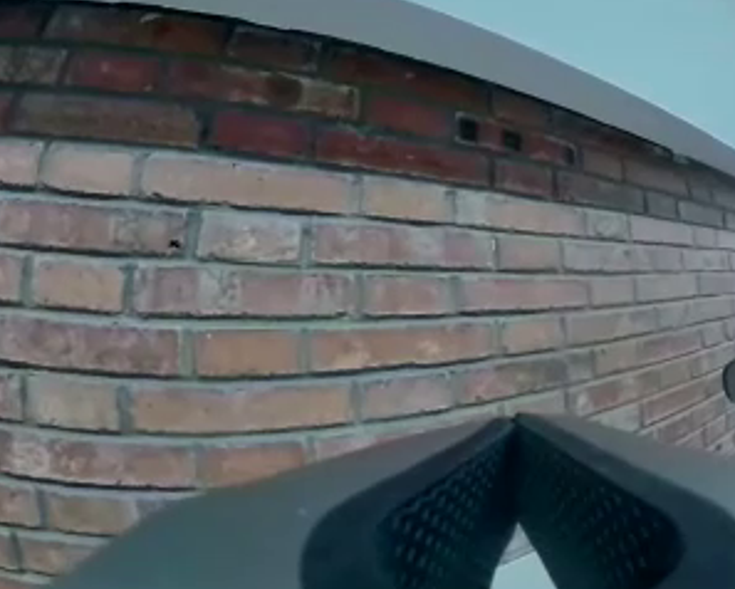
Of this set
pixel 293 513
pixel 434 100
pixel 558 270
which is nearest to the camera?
pixel 293 513

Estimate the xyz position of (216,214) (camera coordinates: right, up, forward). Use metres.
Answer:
(-0.163, 0.080, 0.410)

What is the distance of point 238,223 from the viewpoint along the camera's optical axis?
16.37 inches

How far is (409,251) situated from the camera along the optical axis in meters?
0.46

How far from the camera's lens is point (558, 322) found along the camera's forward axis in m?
0.51

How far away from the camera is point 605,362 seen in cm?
52.8

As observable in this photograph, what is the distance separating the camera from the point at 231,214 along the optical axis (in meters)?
0.41

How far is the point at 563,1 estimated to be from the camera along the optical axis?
0.36 meters

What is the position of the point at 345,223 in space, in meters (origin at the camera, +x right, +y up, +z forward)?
(-0.027, 0.080, 0.441)

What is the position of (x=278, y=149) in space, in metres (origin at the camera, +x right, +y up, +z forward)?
(-0.107, 0.159, 0.424)

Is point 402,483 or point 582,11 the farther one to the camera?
point 582,11

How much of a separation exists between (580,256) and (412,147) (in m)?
0.32

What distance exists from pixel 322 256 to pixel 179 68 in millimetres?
275

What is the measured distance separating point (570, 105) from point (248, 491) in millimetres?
591

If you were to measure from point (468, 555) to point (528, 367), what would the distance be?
0.45 m

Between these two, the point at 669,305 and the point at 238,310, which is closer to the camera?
the point at 238,310

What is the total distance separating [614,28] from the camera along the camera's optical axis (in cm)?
38.2

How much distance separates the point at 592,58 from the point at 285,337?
20.32 inches

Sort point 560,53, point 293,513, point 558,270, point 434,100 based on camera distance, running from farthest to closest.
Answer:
point 558,270, point 434,100, point 560,53, point 293,513

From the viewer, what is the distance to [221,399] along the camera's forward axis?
409mm

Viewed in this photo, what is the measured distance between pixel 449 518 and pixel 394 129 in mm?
454

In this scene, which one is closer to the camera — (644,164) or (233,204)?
(233,204)

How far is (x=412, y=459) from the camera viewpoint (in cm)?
8.9
